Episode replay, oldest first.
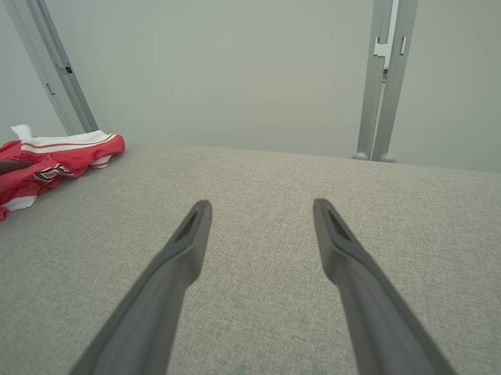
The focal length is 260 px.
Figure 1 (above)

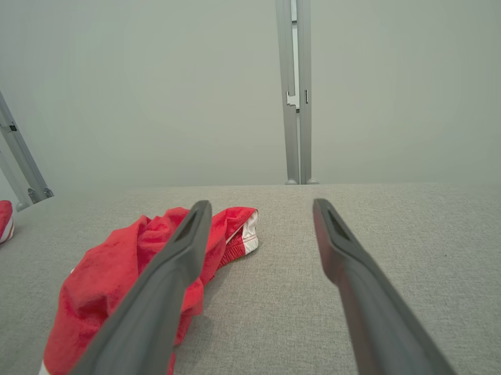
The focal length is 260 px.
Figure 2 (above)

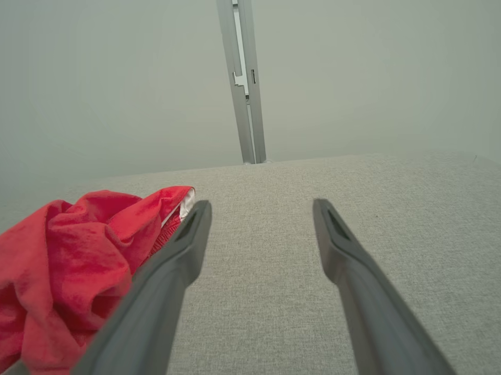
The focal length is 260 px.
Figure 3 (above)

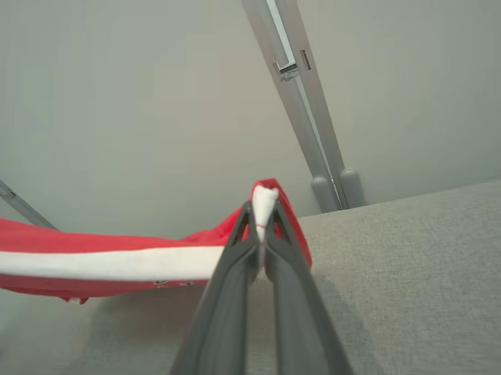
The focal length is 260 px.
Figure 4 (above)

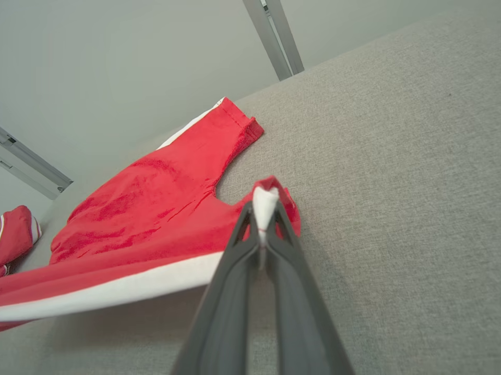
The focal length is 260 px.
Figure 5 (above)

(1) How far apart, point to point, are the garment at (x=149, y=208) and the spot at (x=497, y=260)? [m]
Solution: 0.320 m
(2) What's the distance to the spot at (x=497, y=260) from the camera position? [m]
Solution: 0.141 m
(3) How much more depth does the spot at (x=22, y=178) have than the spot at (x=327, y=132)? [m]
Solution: 0.642 m
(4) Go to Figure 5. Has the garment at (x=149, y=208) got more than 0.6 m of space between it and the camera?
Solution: no
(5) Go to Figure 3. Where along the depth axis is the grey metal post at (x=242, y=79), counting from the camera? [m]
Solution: 0.698 m
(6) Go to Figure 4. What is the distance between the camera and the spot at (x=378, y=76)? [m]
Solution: 0.445 m
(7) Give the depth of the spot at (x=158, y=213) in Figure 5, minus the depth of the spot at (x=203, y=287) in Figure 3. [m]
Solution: 0.056 m
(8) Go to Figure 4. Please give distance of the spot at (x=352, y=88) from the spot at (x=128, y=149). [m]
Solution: 0.543 m
